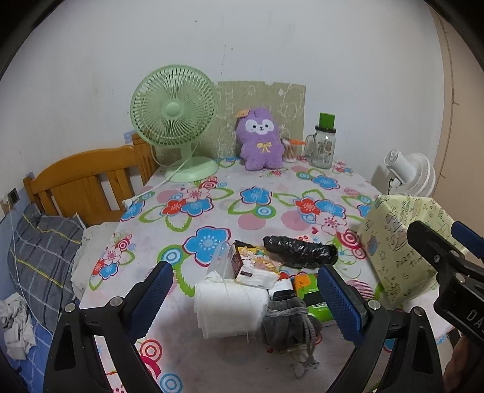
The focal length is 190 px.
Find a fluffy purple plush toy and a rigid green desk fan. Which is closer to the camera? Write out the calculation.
Fluffy purple plush toy: pixel (261, 139), depth ≈ 52.8 cm
Rigid green desk fan: pixel (175, 120), depth ≈ 37.0 cm
Compare the depths: 37.0 < 52.8
Closer: rigid green desk fan
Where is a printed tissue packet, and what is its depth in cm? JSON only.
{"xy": [254, 263], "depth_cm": 20.7}
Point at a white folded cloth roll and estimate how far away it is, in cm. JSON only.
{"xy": [227, 305], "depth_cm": 17.8}
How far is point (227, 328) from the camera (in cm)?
16.7
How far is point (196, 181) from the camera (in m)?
0.512
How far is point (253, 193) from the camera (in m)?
0.444
